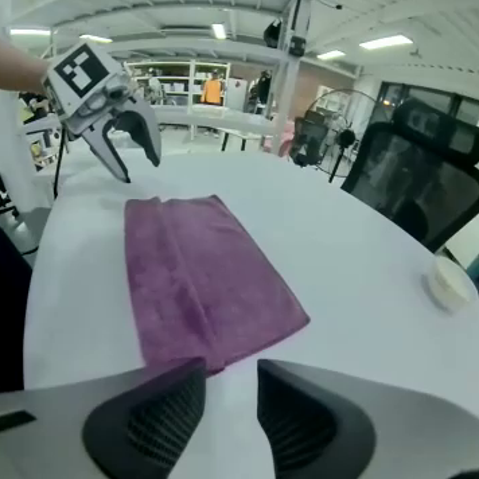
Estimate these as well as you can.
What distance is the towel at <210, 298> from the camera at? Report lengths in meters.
0.215 meters.
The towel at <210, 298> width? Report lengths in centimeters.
17.7 centimeters.
